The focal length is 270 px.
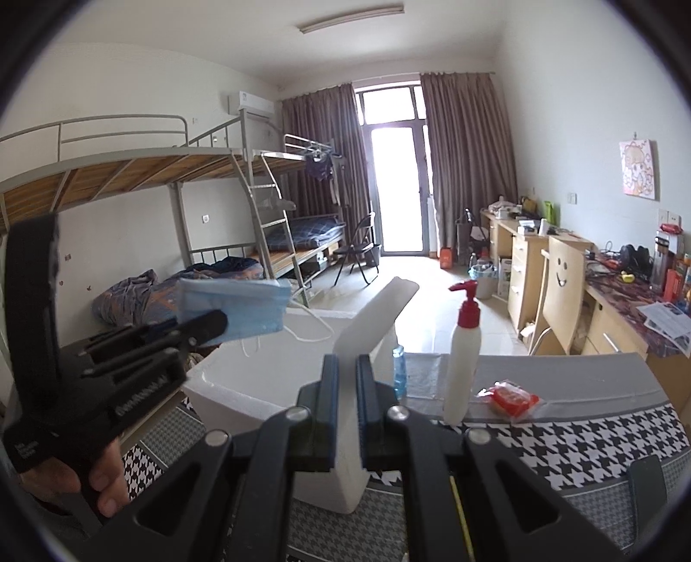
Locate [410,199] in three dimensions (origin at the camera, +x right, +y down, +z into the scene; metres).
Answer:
(0.917, -1.364, 3.555)

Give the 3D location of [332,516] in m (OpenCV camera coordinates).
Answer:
(-0.016, 0.242, 0.213)

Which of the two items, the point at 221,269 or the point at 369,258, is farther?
the point at 369,258

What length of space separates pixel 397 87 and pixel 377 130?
2.597 feet

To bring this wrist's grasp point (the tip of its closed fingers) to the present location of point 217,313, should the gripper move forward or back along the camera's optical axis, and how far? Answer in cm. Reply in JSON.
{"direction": "forward", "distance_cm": 4.0}

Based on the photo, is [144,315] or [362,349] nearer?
[362,349]

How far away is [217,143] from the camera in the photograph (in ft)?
7.806

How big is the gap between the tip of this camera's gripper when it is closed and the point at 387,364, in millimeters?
153

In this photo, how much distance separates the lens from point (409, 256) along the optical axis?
3.872 m

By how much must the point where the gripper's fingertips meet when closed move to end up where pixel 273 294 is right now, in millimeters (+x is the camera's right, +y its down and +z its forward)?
(-57, -36, 68)

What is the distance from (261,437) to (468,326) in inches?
10.50

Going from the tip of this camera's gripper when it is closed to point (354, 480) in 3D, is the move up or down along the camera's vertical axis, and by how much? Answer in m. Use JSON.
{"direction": "down", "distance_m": 0.134}

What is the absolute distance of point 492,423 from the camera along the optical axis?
0.298 m

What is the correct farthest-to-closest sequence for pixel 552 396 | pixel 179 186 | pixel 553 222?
pixel 179 186 > pixel 553 222 > pixel 552 396

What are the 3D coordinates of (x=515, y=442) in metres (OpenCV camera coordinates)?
(0.223, 0.196, 0.256)

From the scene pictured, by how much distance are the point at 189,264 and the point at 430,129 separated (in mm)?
3395

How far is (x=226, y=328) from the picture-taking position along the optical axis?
6.94 inches

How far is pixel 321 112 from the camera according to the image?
128.73 inches

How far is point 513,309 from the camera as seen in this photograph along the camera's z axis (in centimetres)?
175.4

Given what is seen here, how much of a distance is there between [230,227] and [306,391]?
10.587ft

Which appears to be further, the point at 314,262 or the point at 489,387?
the point at 314,262

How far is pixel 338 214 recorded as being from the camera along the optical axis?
3.664 meters

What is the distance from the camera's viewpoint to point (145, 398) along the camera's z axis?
8.7cm

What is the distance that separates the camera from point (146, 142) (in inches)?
64.63

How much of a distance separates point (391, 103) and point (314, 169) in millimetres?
1745

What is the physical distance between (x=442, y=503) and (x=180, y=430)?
450 millimetres

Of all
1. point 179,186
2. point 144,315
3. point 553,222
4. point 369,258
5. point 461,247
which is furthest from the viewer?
point 369,258
